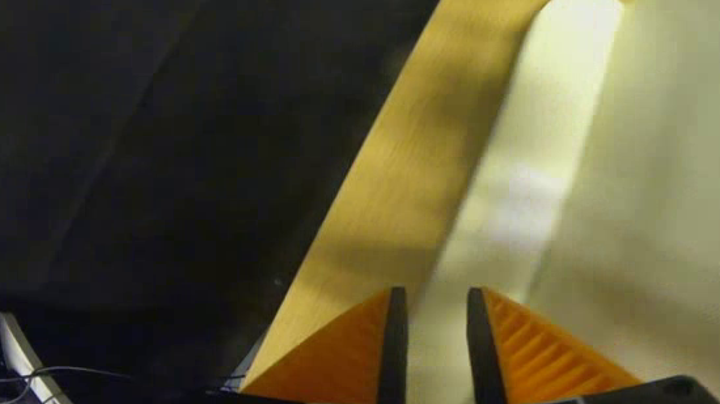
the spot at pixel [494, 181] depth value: 189 mm.
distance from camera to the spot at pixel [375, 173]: 231 mm.
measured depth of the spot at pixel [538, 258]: 184 mm.
